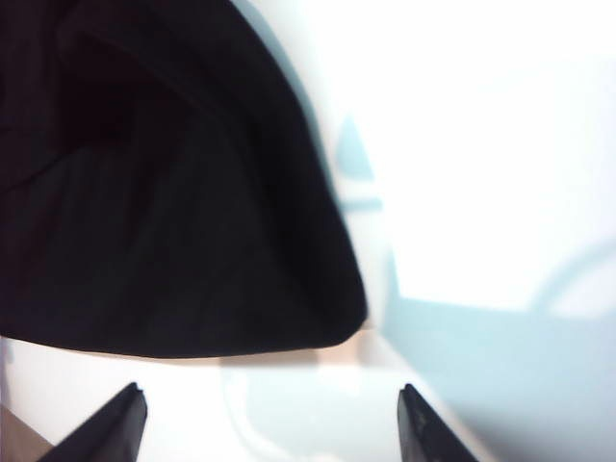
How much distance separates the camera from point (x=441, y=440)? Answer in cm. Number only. 7.9
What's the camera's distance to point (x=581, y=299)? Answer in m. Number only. 0.094
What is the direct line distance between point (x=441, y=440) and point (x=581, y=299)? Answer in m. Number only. 0.044
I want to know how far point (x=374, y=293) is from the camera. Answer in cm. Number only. 13.0
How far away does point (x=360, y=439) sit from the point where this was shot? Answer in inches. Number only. 5.5
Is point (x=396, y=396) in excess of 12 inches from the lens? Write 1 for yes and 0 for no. 0
